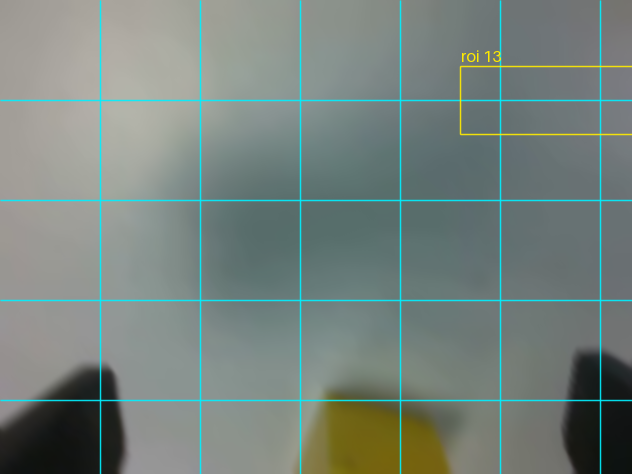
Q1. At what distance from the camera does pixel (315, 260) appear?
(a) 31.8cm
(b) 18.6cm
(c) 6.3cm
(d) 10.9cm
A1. (b)

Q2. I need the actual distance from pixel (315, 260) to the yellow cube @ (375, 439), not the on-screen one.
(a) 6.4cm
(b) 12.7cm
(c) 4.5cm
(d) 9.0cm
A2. (a)

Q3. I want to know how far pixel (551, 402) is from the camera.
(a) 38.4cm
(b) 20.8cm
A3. (b)

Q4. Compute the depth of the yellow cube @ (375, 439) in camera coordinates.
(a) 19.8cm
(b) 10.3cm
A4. (a)

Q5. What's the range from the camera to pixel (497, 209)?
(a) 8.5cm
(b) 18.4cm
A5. (b)

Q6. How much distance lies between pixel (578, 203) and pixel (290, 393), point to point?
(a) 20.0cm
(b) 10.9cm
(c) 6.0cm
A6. (b)

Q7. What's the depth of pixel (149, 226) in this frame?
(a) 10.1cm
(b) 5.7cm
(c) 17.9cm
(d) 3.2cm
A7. (c)

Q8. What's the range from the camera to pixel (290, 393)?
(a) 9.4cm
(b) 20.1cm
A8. (b)

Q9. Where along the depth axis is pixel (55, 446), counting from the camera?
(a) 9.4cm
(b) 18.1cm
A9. (a)

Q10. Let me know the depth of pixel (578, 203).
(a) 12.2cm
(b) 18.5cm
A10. (b)

